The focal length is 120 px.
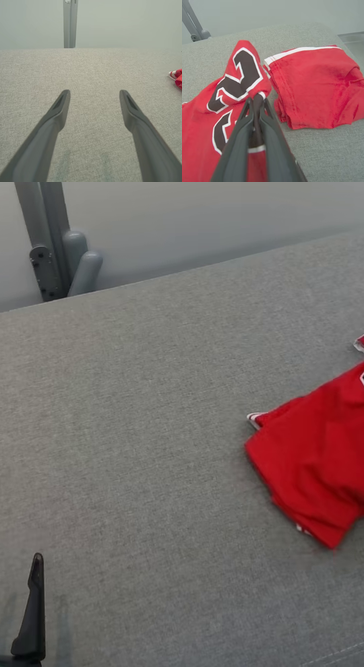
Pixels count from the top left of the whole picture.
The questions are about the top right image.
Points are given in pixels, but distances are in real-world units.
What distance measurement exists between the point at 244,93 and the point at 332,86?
0.178 m

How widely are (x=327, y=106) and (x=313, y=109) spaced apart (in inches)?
0.96

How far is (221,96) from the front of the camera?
0.389 feet

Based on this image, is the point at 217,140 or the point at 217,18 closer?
the point at 217,140

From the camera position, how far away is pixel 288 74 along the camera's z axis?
22.5 centimetres

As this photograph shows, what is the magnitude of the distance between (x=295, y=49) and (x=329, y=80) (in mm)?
86

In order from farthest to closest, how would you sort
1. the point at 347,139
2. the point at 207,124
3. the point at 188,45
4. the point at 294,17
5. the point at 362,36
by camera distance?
the point at 362,36, the point at 294,17, the point at 188,45, the point at 347,139, the point at 207,124

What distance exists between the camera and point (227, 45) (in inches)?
13.20

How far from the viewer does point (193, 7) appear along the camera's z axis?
0.510m

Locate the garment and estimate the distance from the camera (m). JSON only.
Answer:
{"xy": [242, 73], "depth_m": 0.102}

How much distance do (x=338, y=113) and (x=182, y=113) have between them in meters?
0.243

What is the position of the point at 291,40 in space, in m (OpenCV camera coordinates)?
(0.047, -0.132, 0.338)

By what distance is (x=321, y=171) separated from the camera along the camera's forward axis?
0.625ft

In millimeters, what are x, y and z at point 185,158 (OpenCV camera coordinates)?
(-110, 86, 140)

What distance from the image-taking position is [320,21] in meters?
0.701

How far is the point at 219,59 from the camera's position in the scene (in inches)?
11.81

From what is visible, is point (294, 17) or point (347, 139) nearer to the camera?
point (347, 139)

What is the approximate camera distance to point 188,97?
0.239 m
